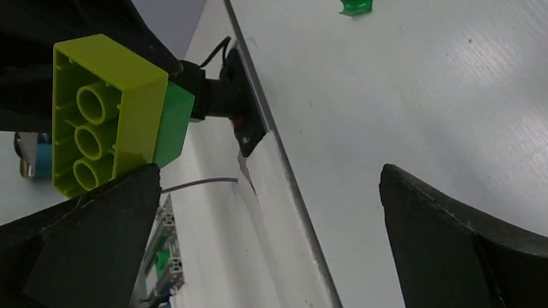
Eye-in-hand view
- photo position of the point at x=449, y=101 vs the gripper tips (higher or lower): higher
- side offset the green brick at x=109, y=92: left: 49 mm
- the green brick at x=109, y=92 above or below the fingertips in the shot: above
